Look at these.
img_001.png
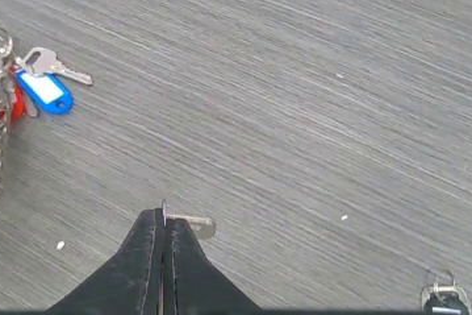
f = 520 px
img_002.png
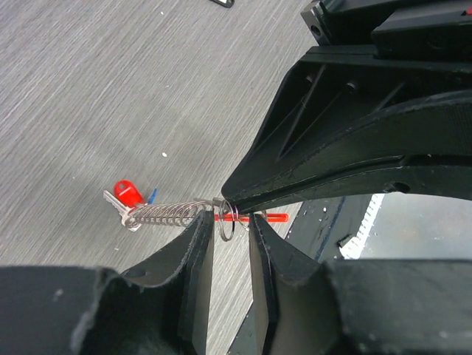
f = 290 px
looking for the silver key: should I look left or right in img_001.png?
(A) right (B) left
B
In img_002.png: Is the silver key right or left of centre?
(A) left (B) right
A
